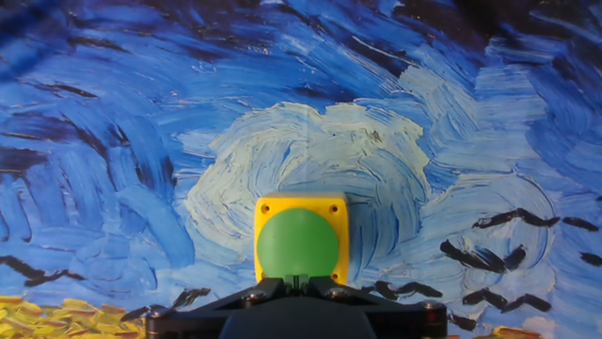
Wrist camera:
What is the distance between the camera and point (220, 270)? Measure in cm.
39.3 cm

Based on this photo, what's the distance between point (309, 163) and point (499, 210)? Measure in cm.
16.8 cm

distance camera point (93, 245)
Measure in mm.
408 mm

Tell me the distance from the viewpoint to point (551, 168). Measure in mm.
359 mm

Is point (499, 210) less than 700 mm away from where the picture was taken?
yes

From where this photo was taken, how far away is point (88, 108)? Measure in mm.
407 mm

